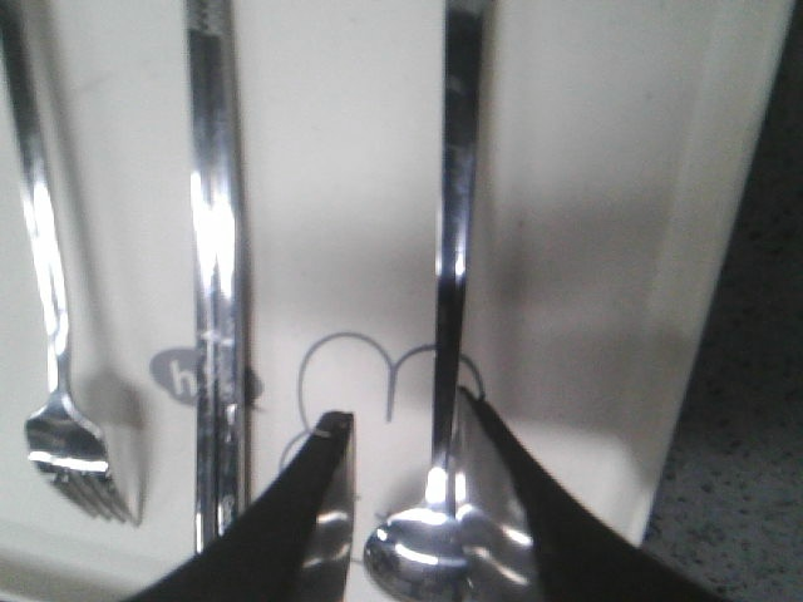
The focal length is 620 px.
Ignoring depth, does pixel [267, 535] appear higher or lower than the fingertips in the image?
Pixel [267, 535] is lower in the image.
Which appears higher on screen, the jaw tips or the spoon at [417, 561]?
In the picture, the jaw tips appear higher than the spoon at [417, 561].
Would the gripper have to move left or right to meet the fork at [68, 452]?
Compared with the jaws, the fork at [68, 452] is off to the left.
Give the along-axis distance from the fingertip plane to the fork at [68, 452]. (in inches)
In the pointing direction, the distance still to close between the jaws and the fork at [68, 452] is 1.5 in.
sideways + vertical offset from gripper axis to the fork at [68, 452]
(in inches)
The in-plane displacement from the gripper axis to the fork at [68, 452] amounts to 3.5 in left and 1.0 in down.
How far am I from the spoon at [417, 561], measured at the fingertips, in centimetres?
The distance separating the spoon at [417, 561] from the fingertips is 6.2 cm.
